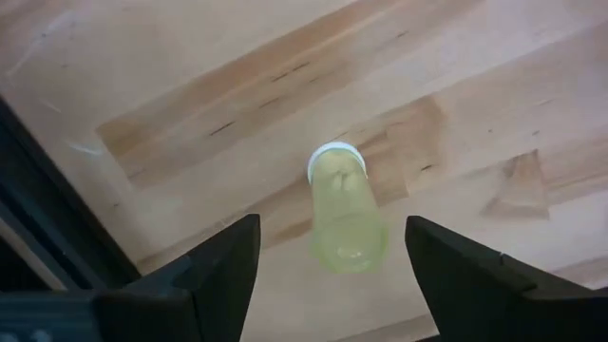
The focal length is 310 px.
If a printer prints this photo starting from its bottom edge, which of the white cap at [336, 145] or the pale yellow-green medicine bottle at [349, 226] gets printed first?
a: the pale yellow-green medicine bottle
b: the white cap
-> a
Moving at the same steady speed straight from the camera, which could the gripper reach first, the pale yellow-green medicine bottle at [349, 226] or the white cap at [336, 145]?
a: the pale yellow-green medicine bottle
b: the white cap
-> a
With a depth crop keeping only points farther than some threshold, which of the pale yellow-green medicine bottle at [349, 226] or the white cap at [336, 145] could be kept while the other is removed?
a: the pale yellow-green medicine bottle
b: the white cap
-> b
